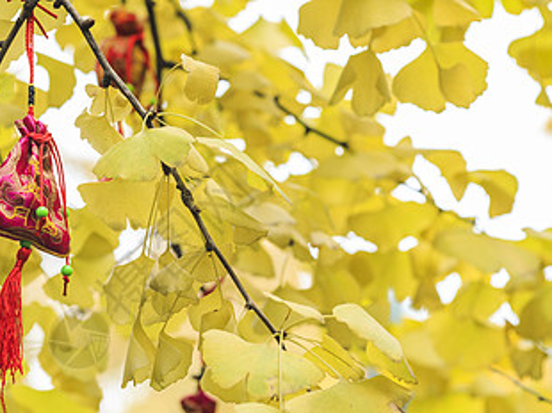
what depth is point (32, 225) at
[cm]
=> 85.6
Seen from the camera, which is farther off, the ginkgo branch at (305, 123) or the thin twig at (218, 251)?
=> ginkgo branch
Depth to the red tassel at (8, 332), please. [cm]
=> 86.9
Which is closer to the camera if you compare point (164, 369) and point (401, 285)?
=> point (164, 369)
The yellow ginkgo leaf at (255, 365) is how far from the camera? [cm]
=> 77.3
